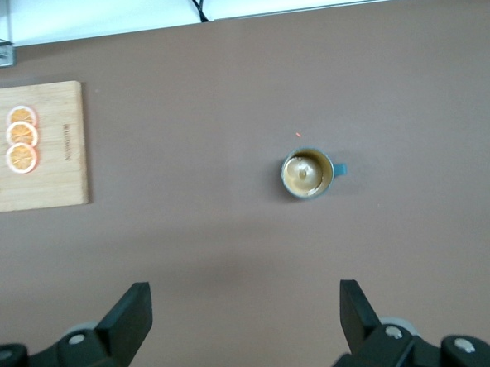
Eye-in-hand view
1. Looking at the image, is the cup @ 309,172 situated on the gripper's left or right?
right
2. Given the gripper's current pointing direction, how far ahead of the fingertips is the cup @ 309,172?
433 millimeters
